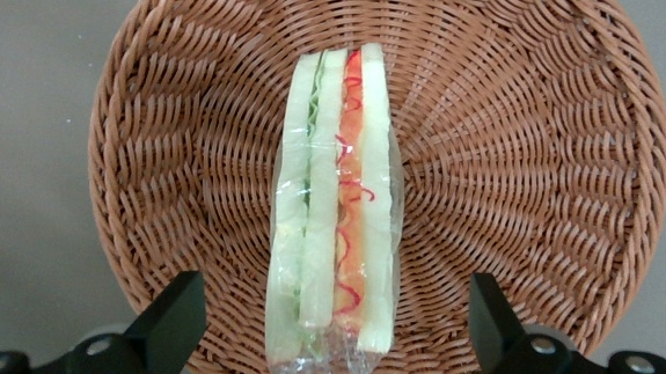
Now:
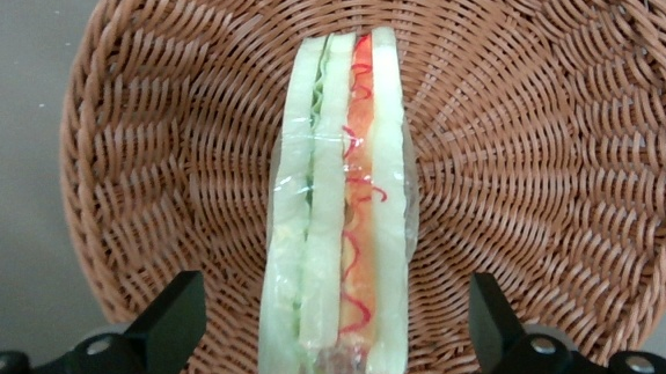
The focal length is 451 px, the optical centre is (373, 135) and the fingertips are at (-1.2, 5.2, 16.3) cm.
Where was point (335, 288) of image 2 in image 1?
[329, 277]
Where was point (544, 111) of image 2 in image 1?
[524, 114]
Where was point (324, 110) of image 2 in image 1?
[319, 121]
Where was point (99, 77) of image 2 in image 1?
[120, 96]
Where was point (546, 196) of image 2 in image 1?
[528, 191]
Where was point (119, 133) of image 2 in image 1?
[139, 145]
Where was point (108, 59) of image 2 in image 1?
[128, 80]
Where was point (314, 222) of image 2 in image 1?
[311, 221]
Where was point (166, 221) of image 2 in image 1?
[182, 222]
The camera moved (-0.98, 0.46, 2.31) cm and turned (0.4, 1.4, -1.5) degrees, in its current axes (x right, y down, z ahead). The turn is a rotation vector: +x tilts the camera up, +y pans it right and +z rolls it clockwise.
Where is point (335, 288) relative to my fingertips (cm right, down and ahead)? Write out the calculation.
Match in image 1: (329, 277)
Lens distortion: small
Corrected for the turn = (329, 277) rotated by (-0.4, -1.4, 1.5) degrees = (314, 280)
Shift in x = 314 - 335 = -21 px
Pixels from centre = 314 - 373 = -59 px
Depth = (focal length * move right - pixels from centre * move ahead) / shift = (451 * (-0.98) - (-59) * 2.31) / (-21) = (-441.98 - (-136.29)) / (-21) = -305.69 / (-21) = 14.6 cm
Right of the camera = (x - centre x) * depth / focal length = (335 - 373) * 14.6 / 451 = -1.2 cm
Down from the camera = (y - centre y) * depth / focal length = (288 - 135) * 14.6 / 451 = 5.0 cm
From the fingertips = (right, down, depth) - fingertips = (-1.2, 5.0, 14.6) - (-1.2, 5.2, 16.3) = (0.0, -0.2, -1.7) cm
Would closing now pinch that exact spot? yes
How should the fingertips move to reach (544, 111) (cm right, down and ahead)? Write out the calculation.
Match in image 1: (524, 114)
Lens distortion: small
Corrected for the turn = (524, 114) rotated by (-0.4, -1.4, 1.5) degrees = (512, 121)
Shift in x = 512 - 544 = -32 px
Pixels from centre = 512 - 373 = 139 px
Depth = (focal length * move right - pixels from centre * move ahead) / shift = (451 * (-0.98) - 139 * 2.31) / (-32) = (-441.98 - 321.09) / (-32) = -763.07 / (-32) = 23.8 cm
Right of the camera = (x - centre x) * depth / focal length = (544 - 373) * 23.8 / 451 = 9.0 cm
Down from the camera = (y - centre y) * depth / focal length = (111 - 135) * 23.8 / 451 = -1.3 cm
From the fingertips = (right, down, depth) - fingertips = (9.0, -1.3, 23.8) - (-1.2, 5.2, 16.3) = (10.2, -6.5, 7.5) cm
Would closing now pinch that exact spot? no
